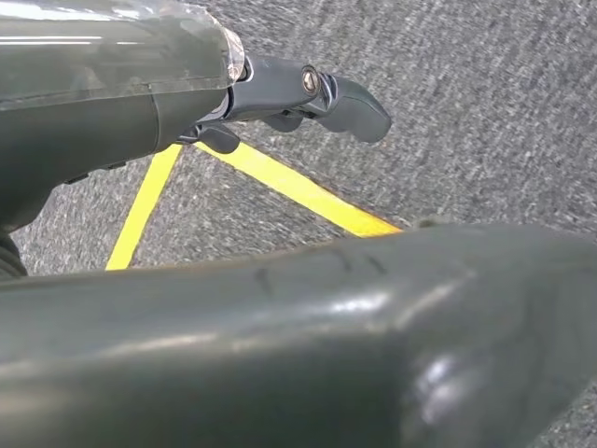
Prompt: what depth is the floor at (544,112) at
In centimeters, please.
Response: 21.1

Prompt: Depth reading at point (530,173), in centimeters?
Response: 21.8

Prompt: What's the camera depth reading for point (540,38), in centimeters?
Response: 20.8

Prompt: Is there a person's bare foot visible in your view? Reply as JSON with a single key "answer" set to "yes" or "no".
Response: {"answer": "no"}

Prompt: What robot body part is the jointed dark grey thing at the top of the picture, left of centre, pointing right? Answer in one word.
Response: Finger

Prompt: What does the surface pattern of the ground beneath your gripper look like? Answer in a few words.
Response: Speckled grey, like carpet

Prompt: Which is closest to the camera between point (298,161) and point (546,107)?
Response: point (546,107)

